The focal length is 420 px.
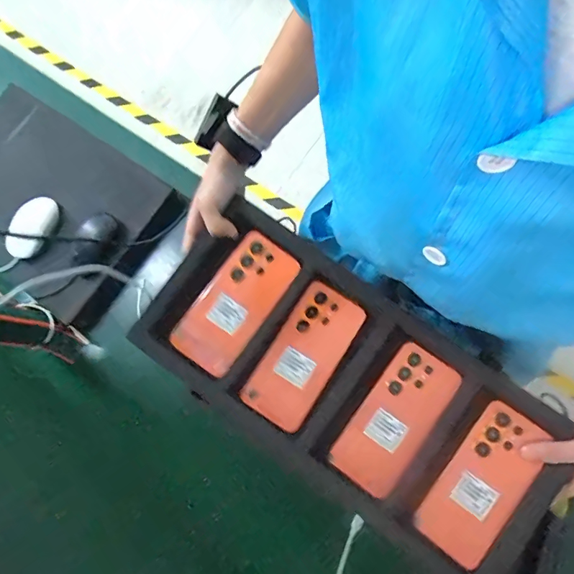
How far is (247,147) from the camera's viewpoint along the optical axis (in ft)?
1.756

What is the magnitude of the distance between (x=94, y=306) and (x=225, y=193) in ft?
1.175

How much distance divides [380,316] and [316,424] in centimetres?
14.9

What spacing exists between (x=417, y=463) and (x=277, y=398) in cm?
17.5

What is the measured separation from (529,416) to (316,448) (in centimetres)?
24.0

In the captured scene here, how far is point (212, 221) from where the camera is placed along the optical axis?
50.9 cm

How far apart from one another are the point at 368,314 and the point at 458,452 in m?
0.184

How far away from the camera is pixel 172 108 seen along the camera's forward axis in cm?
173.8

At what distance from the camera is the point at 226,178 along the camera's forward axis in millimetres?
522

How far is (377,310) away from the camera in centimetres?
51.4

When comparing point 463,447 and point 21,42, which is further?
point 21,42

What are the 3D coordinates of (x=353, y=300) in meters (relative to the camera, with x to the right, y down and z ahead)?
(0.081, 0.016, 0.517)

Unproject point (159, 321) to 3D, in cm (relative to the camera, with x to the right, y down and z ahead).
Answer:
(-15.3, 4.1, 50.9)

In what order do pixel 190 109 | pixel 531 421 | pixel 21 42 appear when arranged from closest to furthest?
pixel 531 421 → pixel 190 109 → pixel 21 42

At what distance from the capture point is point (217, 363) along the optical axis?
0.507 meters

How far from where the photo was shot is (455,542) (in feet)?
1.499

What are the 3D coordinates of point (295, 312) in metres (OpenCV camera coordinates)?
(0.010, 0.031, 0.517)

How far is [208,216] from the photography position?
1.660 feet

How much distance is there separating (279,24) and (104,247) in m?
1.755

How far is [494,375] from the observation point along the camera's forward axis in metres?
0.487

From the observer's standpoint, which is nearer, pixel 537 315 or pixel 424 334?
pixel 537 315

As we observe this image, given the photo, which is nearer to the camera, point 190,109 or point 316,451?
point 316,451

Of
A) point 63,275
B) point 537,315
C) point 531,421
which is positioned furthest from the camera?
point 63,275
